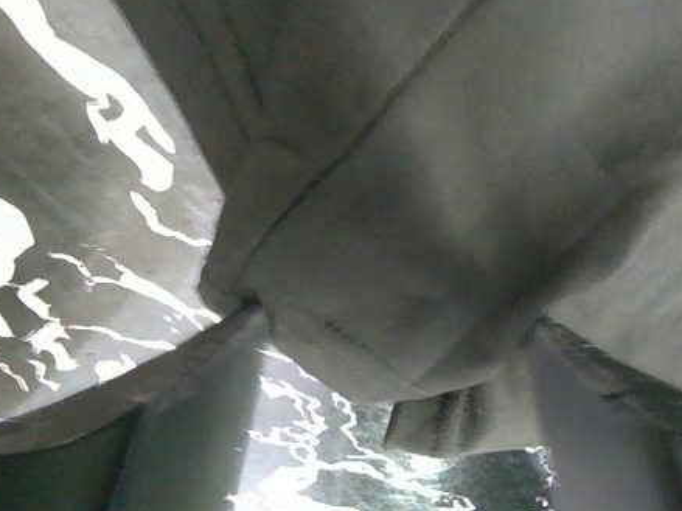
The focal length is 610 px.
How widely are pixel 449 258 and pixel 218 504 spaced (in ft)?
0.219

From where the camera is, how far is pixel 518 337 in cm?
13.8

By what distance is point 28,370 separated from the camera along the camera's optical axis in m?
0.191

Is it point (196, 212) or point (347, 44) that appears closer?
point (347, 44)

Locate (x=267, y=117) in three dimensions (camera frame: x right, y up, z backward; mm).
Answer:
(-14, 28, -123)

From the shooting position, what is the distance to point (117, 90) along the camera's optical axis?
0.132 metres

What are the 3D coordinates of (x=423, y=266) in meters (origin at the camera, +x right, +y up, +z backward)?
(0.018, -0.002, -0.131)

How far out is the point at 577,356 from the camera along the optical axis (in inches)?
4.24

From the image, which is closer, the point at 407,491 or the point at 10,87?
the point at 10,87

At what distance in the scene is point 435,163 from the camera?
0.119 m

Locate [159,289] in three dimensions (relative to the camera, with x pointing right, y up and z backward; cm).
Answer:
(-4.8, -0.9, -16.8)

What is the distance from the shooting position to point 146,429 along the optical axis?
84 mm

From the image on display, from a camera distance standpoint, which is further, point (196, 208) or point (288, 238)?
point (196, 208)

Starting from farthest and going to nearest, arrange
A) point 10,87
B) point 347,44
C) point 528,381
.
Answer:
1. point 528,381
2. point 10,87
3. point 347,44

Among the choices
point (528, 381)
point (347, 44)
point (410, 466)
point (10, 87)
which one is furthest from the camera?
point (410, 466)

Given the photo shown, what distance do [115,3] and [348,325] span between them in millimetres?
81

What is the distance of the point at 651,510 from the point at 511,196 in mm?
68

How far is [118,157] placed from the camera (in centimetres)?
14.2

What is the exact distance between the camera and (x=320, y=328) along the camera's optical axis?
0.140 meters

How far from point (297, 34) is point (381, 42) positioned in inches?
0.65

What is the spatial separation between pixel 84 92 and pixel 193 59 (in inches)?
0.99

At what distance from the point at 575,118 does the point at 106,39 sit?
0.094 metres

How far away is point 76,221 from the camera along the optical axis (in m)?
0.154
